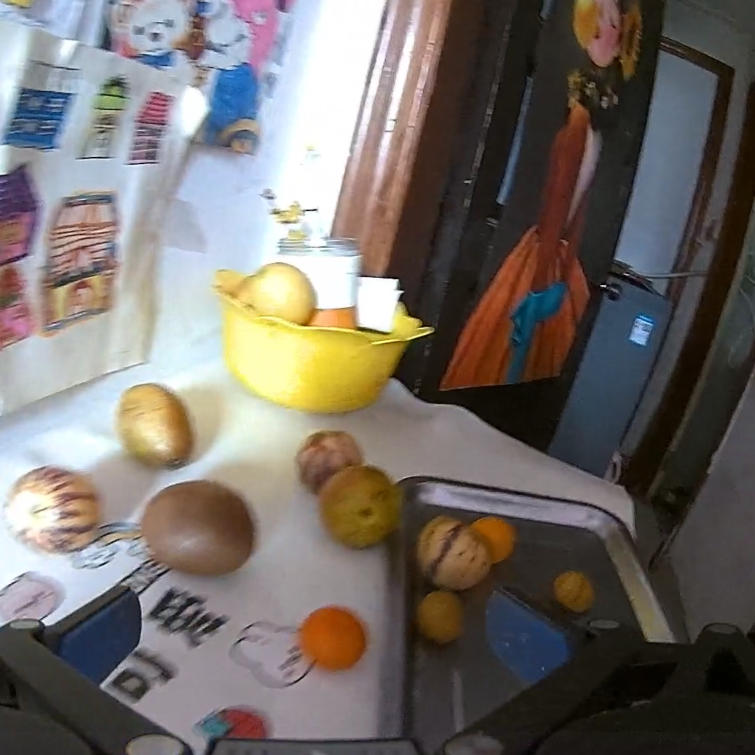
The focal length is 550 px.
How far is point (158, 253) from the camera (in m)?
0.44
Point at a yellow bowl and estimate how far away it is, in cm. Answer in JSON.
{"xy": [298, 366], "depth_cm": 46.4}
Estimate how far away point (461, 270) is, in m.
0.80
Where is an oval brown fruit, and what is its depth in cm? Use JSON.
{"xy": [196, 525], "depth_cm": 27.6}
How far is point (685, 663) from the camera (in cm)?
7.2
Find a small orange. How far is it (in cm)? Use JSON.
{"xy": [330, 635], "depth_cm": 25.1}
